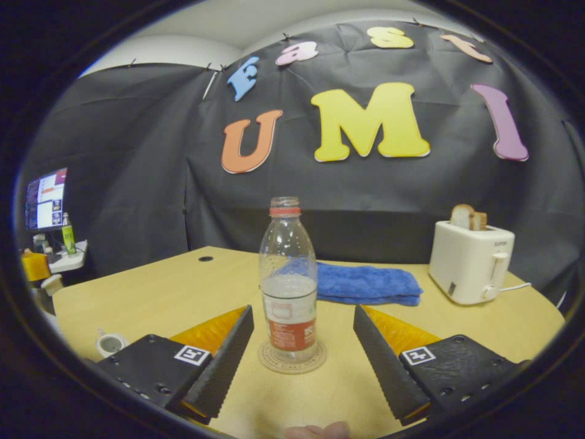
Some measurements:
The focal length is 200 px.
Depth estimate for the surface at <255, 376>, please. Reply in plain English.
Answer: Maybe 6 inches.
Depth estimate for the surface at <230, 262>, please. Reply in plain English.
Answer: Maybe 24 inches.
Depth estimate for the surface at <419, 269>, please. Reply in plain English.
Answer: Maybe 18 inches.
Depth estimate for the surface at <286, 273>, please. Reply in plain English.
Answer: Maybe 7 inches.
Depth estimate for the surface at <455, 211>, please. Reply in plain English.
Answer: Maybe 14 inches.
Depth estimate for the surface at <353, 291>, please. Reply in plain English.
Answer: Maybe 14 inches.
Compute the depth of the surface at <378, 298> in camera coordinates. Reply in plain English.
Answer: Looks like 13 inches.
how far the surface at <286, 273> from the surface at <353, 291>
Reply in plain English.
Answer: Best guess: 9 inches.
